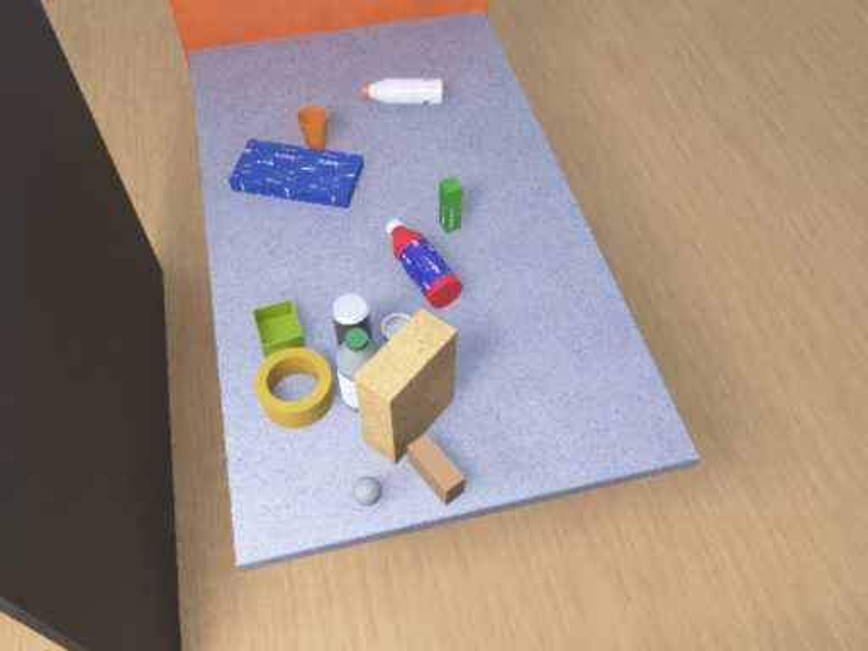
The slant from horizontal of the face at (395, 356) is 0 degrees.
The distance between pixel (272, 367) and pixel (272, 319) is 5.0 inches.
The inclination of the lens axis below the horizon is 55 degrees.
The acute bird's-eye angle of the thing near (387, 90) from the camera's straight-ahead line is 89 degrees.
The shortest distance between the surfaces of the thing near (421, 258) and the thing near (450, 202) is 2.1 inches.
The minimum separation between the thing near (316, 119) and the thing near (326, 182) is 0.6 inches.
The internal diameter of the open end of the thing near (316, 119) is 2.1 inches.
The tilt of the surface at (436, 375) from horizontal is 90 degrees.
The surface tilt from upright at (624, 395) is 90 degrees.
